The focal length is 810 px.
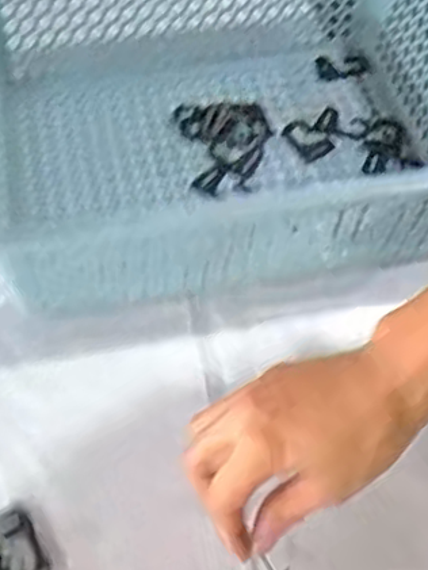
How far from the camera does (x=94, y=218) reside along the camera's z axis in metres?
0.585

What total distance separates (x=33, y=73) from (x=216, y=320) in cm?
26.9

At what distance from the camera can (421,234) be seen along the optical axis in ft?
1.856

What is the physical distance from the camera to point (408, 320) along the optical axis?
37.7 cm

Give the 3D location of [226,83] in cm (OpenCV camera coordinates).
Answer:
(1.1, -16.9, 67.1)

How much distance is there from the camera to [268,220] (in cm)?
58.6

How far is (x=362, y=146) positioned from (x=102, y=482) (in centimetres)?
33.2

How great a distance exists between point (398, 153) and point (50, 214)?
0.273 meters

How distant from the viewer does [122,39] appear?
0.652m

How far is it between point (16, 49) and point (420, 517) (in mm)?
457

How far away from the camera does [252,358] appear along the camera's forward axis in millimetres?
530

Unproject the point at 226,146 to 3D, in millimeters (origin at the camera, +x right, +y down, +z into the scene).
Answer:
(10, -109, 630)

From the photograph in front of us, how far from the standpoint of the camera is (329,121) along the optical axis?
655 mm

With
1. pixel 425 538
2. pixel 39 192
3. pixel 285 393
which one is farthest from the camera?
pixel 39 192

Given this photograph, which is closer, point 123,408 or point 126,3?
point 123,408

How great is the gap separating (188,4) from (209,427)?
1.260 feet

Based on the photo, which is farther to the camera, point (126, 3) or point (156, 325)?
point (126, 3)

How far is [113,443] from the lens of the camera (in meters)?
0.489

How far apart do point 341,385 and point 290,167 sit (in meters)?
0.286

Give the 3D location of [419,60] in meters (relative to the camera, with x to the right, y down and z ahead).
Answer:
(0.159, -0.175, 0.629)

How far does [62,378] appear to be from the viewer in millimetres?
512

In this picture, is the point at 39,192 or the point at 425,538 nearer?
the point at 425,538

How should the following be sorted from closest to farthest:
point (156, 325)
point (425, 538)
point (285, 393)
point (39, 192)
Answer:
point (285, 393) < point (425, 538) < point (156, 325) < point (39, 192)
